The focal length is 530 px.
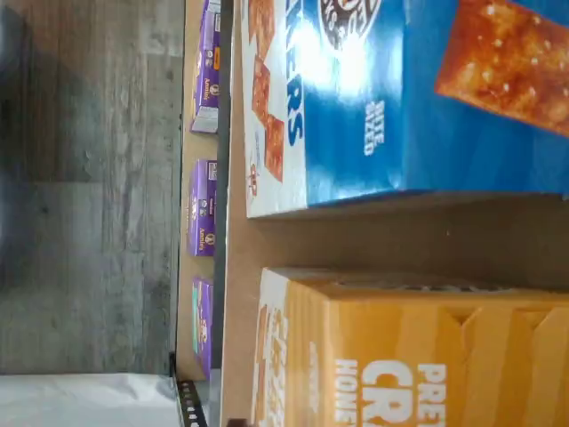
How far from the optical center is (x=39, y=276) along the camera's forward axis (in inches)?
37.77

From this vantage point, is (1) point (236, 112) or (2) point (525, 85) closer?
(2) point (525, 85)

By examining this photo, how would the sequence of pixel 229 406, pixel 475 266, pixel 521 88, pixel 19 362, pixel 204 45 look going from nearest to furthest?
pixel 521 88, pixel 229 406, pixel 475 266, pixel 204 45, pixel 19 362

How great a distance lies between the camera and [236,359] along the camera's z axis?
1.047 feet

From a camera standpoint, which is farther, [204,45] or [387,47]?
[204,45]

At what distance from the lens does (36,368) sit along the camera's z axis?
0.951m

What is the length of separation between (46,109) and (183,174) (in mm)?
274

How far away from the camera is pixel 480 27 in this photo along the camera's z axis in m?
0.119

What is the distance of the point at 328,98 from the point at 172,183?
887 mm

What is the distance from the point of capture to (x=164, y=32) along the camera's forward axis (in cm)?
103.2

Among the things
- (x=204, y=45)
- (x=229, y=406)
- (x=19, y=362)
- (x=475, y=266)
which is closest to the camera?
(x=229, y=406)

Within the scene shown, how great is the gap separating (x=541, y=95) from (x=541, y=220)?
0.274 metres

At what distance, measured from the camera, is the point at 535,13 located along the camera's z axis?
0.396ft

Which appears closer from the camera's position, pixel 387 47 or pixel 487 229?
pixel 387 47

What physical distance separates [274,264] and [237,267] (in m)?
0.022

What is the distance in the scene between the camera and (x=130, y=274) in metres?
0.998

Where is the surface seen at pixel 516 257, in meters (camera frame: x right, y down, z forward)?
(0.152, 0.023, 0.364)

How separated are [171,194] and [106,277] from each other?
0.631ft

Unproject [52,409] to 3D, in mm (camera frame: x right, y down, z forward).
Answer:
(-396, 307, 890)

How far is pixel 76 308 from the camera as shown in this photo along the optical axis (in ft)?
3.191

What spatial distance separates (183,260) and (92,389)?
0.861 feet

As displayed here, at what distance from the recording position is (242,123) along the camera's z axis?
32.4 centimetres

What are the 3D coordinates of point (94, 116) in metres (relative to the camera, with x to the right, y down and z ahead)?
(-0.364, -0.196, 0.995)
